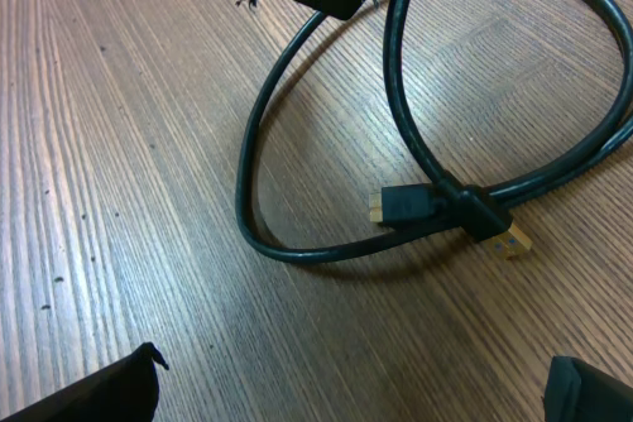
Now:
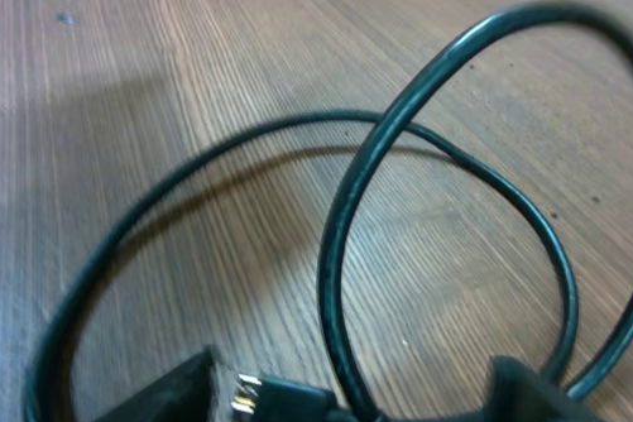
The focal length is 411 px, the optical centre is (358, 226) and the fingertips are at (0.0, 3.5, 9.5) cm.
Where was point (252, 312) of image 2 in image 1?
[354, 150]
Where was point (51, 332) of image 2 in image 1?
[238, 197]
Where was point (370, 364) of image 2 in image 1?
[447, 160]
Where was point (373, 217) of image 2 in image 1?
[428, 51]
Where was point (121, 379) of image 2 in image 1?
[288, 211]
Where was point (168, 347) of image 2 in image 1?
[308, 186]
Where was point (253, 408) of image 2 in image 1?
[381, 209]
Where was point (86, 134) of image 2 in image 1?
[198, 65]
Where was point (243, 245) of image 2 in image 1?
[333, 106]
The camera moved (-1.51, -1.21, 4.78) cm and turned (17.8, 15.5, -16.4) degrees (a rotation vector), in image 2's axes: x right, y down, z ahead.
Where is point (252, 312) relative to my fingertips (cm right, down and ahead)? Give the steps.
Match in image 1: (354, 150)
Lens distortion: small
Corrected for the turn = (354, 150) rotated by (-17.8, -15.5, 16.4) degrees = (245, 263)
Shift in y = 263 - 312 = -49 px
Pixels from centre = 263 - 226 = 37 px
Depth = (focal length * move down - pixels from centre * move ahead) / shift = (411 * (-1.21) - 37 * 4.78) / (-49) = (-497.31 - 176.86) / (-49) = -674.17 / (-49) = 13.8 cm
Right of the camera = (x - centre x) * depth / focal length = (252 - 358) * 13.8 / 411 = -3.6 cm
Down from the camera = (y - centre y) * depth / focal length = (312 - 226) * 13.8 / 411 = 2.9 cm
Offset = (right, down, depth) - fingertips = (-3.6, 2.9, 13.8) - (0.0, 3.5, 9.5) = (-3.6, -0.6, 4.3) cm
Between the fingers? no
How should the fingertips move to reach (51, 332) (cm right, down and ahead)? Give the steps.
Match in image 1: (238, 197)
Lens distortion: small
Corrected for the turn = (238, 197) rotated by (-17.8, -15.5, 16.4) degrees = (98, 274)
Shift in y = 274 - 332 = -58 px
Pixels from centre = 274 - 226 = 48 px
Depth = (focal length * move down - pixels from centre * move ahead) / shift = (411 * (-1.21) - 48 * 4.78) / (-58) = (-497.31 - 229.44) / (-58) = -726.75 / (-58) = 12.5 cm
Right of the camera ≈ -9.5 cm
Down from the camera ≈ 3.3 cm
Offset = (right, down, depth) - fingertips = (-9.5, 3.3, 12.5) - (0.0, 3.5, 9.5) = (-9.5, -0.2, 3.0) cm
Between the fingers? no
